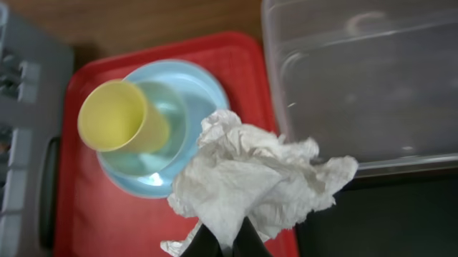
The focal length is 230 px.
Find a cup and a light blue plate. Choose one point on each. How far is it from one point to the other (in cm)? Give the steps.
Cup: pixel (123, 125), depth ≈ 24.9 cm
Light blue plate: pixel (179, 74), depth ≈ 32.8 cm
Offset in the image plane ≈ 8.5 cm
Depth offset = 32.8 - 24.9 = 7.9 cm
Straight-line distance = √(offset in the image plane² + depth offset²) = √(8.5² + 7.9²) = 11.6 cm
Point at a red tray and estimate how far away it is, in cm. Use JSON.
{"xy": [113, 224], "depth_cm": 29.8}
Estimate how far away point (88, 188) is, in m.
0.317
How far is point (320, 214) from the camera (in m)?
0.261
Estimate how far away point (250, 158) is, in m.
0.102
